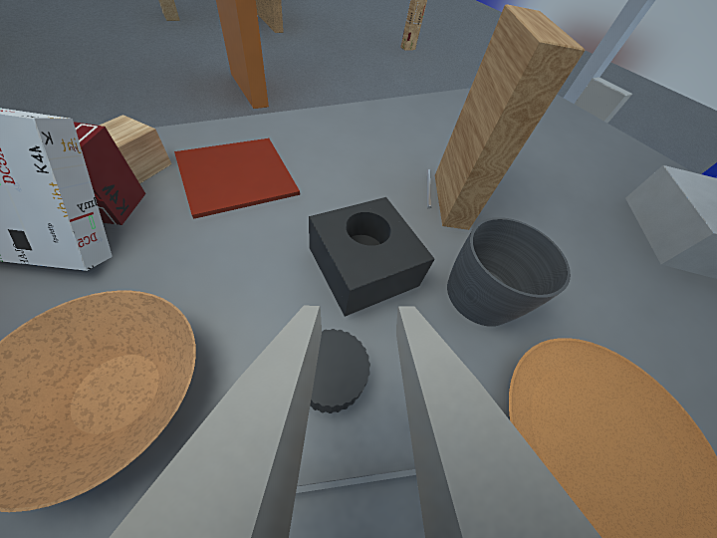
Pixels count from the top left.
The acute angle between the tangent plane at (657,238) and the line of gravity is 0 degrees.
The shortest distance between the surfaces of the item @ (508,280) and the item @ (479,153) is 4.3 cm.
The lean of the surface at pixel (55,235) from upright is 27 degrees.
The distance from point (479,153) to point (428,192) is 9.3 cm.
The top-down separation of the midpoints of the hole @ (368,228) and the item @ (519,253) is 11.2 cm.
